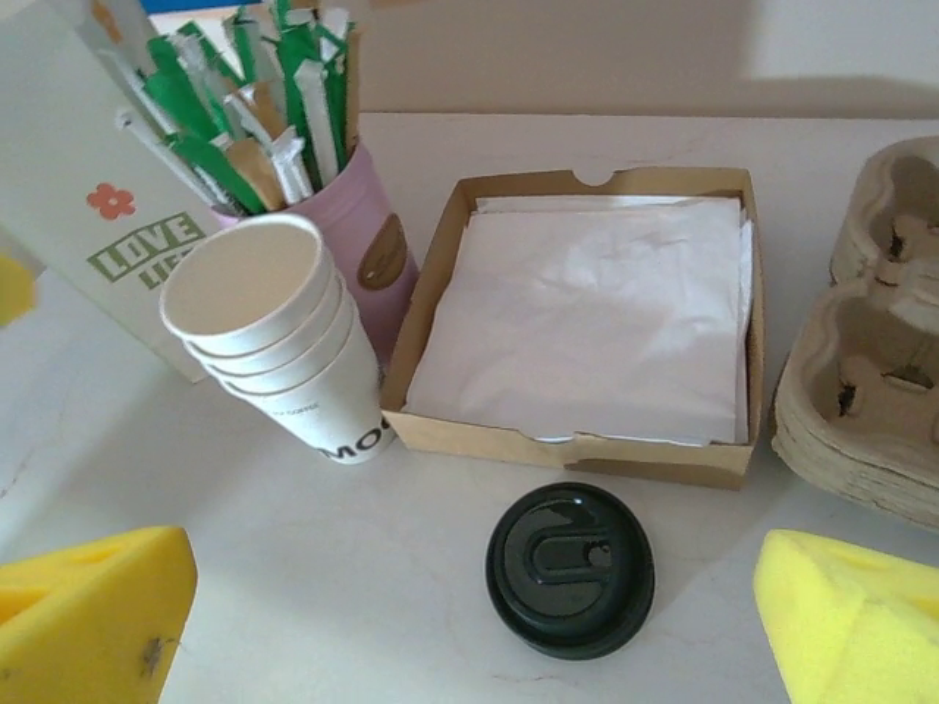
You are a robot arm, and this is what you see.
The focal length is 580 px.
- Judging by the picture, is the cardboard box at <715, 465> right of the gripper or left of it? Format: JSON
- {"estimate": "right"}
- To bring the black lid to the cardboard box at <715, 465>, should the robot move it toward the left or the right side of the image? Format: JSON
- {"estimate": "right"}
